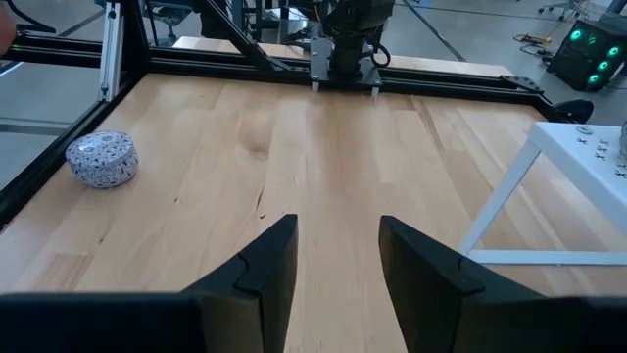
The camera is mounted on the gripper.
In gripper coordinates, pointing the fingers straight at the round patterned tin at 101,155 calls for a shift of 22.4 centimeters to the left and 3.8 centimeters down.
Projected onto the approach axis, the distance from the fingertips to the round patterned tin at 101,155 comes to 21.0 centimeters.
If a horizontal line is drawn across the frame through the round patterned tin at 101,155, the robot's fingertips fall below it.
